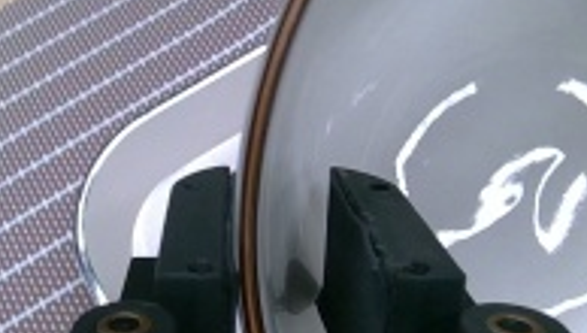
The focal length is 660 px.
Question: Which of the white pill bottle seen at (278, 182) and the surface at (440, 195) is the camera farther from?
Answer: not found

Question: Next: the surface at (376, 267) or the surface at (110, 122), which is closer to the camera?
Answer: the surface at (376, 267)

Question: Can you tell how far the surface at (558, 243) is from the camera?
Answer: 5.1 inches

